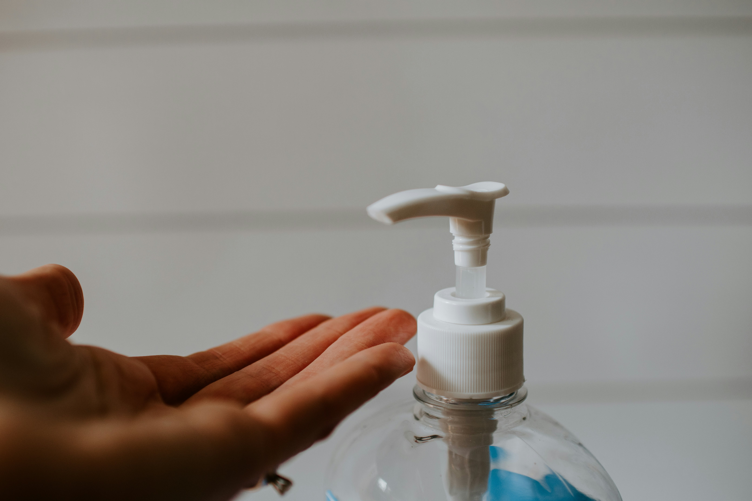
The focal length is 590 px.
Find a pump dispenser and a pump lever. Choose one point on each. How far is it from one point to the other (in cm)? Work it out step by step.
Pump dispenser: at (466, 307), depth ≈ 17.7 cm
Pump lever: at (443, 203), depth ≈ 16.6 cm
Gap in the image plane ≈ 3.1 cm
Depth gap = 17.7 - 16.6 = 1.1 cm
Straight-line distance = sqrt(gap in the image plane^2 + depth gap^2) = sqrt(3.1^2 + 1.1^2) = 3.3 cm
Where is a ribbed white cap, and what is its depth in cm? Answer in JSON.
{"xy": [470, 348], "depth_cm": 17.6}
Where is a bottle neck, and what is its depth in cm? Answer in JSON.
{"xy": [468, 406], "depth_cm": 18.9}
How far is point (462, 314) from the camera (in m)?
0.18
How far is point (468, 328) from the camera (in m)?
0.18
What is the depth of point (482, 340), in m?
0.17
